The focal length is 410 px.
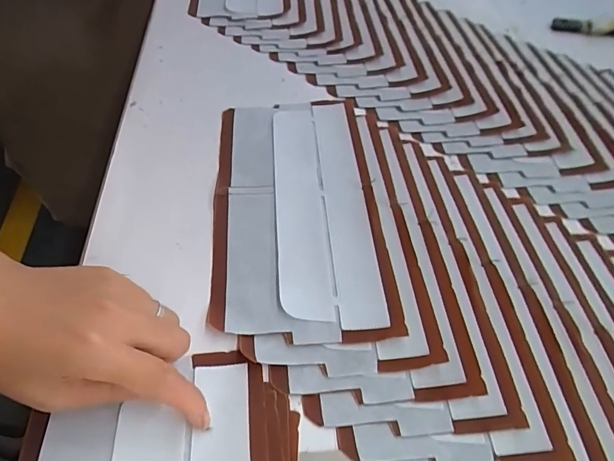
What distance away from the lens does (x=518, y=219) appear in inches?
12.79

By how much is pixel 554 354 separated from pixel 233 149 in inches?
11.05

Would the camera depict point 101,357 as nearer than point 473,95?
Yes

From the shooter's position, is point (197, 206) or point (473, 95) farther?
point (197, 206)

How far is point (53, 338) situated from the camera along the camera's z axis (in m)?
0.18

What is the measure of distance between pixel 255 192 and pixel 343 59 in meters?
0.20

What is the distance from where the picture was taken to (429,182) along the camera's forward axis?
1.105ft

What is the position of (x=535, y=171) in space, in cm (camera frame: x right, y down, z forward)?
(20.0, -5.1, 35.6)

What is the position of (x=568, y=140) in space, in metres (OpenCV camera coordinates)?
(0.236, -0.081, 0.368)

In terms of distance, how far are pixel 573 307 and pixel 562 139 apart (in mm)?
175

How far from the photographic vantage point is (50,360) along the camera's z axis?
188 millimetres

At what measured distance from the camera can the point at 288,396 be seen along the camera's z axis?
9.34 inches

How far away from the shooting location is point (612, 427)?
22.9 centimetres

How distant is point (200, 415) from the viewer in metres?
0.21

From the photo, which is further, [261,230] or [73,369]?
[261,230]

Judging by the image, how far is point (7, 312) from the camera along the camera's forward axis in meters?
0.19

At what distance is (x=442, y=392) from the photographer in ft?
0.78

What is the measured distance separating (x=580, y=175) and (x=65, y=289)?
395 millimetres

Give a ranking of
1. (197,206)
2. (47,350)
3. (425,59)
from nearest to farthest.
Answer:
(47,350) → (425,59) → (197,206)

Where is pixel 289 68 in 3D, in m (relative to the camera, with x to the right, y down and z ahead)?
(-0.019, -0.176, 0.440)

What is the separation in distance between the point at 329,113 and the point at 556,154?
0.21 metres

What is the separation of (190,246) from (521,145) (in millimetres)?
602

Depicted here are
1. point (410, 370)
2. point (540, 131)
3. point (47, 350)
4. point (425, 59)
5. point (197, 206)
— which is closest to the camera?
point (47, 350)
